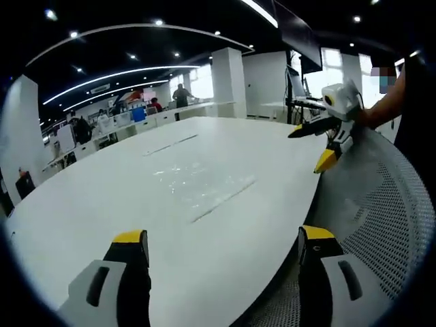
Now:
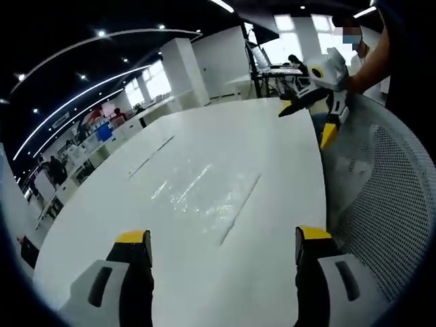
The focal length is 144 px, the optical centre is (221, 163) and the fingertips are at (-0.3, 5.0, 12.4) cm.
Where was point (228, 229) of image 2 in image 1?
[205, 212]
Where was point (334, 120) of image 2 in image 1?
[335, 148]
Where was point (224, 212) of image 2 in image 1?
[208, 200]
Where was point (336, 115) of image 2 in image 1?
[338, 143]
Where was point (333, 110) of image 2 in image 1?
[336, 138]
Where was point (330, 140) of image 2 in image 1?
[326, 165]
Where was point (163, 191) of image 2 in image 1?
[168, 172]
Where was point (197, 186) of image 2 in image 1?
[197, 176]
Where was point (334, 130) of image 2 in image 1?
[332, 156]
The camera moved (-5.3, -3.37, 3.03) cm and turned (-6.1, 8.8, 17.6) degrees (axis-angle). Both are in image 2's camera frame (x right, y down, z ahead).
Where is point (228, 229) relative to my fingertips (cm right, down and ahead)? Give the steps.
Same point in image 1: (205, 212)
Lens distortion: small
With the camera's turn undone = (205, 212) rotated by (6.1, -8.8, -17.6) degrees = (197, 202)
Disparity in x = 197 − 228 = -31 px
Pixels from centre = 197 − 221 = -24 px
Depth = (focal length × move right − pixels from centre × move ahead) ÷ disparity = (144 × (-5.3) − (-24) × 3.03) ÷ (-31) = (-763.2 − (-72.72)) ÷ (-31) = -690.48 ÷ (-31) = 22.3 cm
Right of the camera ≈ 1.2 cm
Down from the camera ≈ 10.9 cm
Offset = (right, down, depth) − fingertips = (1.2, 10.9, 22.3) − (-0.3, 5.0, 12.4) = (1.5, 5.9, 9.9) cm
Between the fingers? no
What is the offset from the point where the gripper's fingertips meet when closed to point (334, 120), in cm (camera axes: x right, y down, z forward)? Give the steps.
Same point in image 1: (335, 148)
Lens distortion: too large to triangulate
Estimated depth ≈ 18.7 cm
Right of the camera ≈ 20.0 cm
Down from the camera ≈ -7.5 cm
Offset = (right, down, depth) − fingertips = (20.0, -7.5, 18.7) − (-0.3, 5.0, 12.4) = (20.3, -12.5, 6.3) cm
Between the fingers? no
